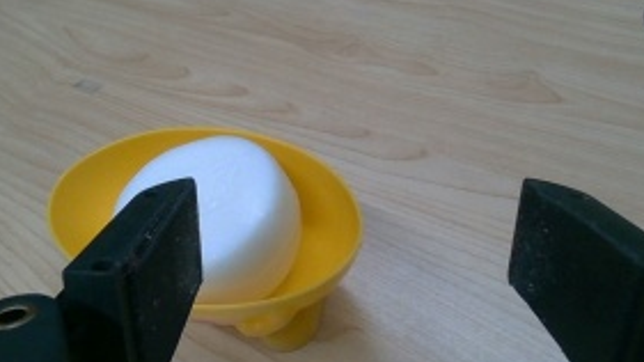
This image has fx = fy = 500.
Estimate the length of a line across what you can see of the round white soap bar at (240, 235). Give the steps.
True size ≈ 6.6 cm
Opposite edges: (167, 152), (281, 281)
Size in the image = √((281 − 167)² + (281 − 152)²) = 172 px
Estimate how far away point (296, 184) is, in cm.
19.2
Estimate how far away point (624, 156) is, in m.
0.229
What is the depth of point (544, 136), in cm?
24.4
